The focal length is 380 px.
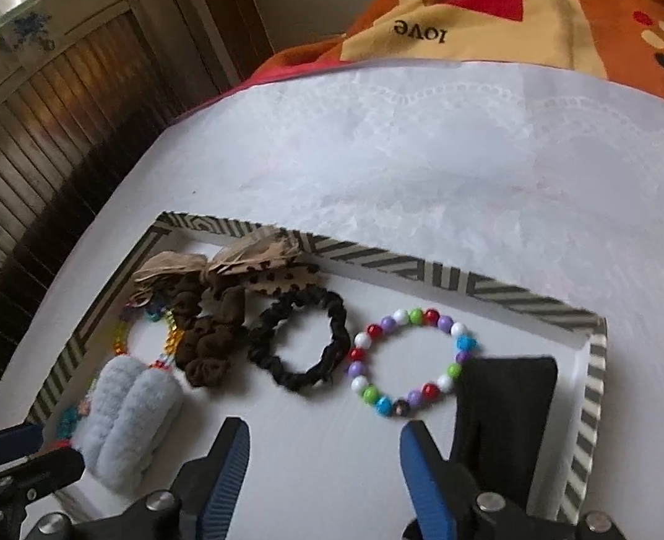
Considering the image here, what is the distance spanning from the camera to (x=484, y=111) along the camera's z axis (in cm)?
27.3

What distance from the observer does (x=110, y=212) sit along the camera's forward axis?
0.383 m

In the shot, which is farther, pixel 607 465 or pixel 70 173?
pixel 70 173

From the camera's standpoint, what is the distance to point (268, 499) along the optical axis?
17.4 cm

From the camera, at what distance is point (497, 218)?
25.4 centimetres

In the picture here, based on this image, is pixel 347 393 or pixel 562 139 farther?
pixel 562 139

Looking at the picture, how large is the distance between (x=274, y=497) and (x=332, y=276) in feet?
0.475

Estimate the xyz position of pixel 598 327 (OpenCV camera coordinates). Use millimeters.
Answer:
(141, 24, 163)

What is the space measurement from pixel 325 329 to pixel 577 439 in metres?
0.159

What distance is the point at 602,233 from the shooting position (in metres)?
0.225

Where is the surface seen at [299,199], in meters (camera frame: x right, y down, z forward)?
(-0.026, -0.059, 0.312)

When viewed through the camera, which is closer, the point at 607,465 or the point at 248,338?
the point at 607,465

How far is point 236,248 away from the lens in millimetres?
244

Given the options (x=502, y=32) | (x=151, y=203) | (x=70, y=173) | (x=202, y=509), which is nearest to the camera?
(x=202, y=509)

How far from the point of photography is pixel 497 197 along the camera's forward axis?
10.09 inches

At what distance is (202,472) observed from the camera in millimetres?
82

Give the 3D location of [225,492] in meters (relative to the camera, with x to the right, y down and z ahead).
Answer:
(-0.028, 0.056, 0.083)

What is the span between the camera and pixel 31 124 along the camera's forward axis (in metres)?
0.355

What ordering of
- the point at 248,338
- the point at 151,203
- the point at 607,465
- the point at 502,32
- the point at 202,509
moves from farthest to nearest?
the point at 151,203, the point at 502,32, the point at 248,338, the point at 607,465, the point at 202,509

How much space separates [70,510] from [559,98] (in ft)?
1.504

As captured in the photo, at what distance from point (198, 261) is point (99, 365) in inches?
4.76

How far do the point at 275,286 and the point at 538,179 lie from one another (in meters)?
0.206

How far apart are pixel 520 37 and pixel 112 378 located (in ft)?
1.411
